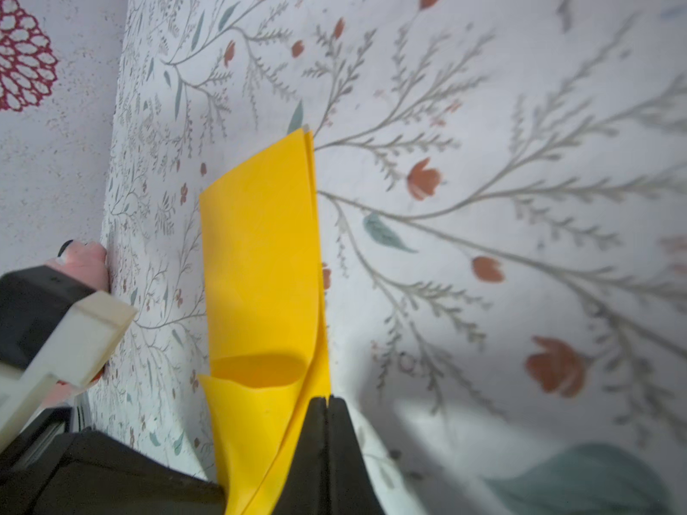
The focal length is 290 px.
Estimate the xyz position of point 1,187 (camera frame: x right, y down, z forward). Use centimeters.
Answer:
(-56.7, -10.8, 44.5)

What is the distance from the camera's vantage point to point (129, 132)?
0.380 m

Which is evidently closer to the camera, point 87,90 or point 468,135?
point 468,135

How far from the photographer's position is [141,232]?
1.016 feet

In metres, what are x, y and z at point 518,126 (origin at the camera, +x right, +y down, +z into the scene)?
(0.044, -0.031, 0.074)

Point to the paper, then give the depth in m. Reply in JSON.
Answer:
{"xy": [262, 267], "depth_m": 0.143}

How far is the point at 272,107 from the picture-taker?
0.148 metres

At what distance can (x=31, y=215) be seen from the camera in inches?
18.75

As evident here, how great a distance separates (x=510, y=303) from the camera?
0.074m

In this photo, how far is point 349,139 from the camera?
0.111 metres

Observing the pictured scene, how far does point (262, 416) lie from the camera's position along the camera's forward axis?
13.2 centimetres

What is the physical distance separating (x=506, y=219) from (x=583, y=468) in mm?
53

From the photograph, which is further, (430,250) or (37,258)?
(37,258)

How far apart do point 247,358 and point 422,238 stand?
111 mm

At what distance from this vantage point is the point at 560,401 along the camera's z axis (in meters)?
0.067

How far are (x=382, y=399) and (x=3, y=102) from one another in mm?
698

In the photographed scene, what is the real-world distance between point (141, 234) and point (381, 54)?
31.9cm

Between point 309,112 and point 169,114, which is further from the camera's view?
point 169,114
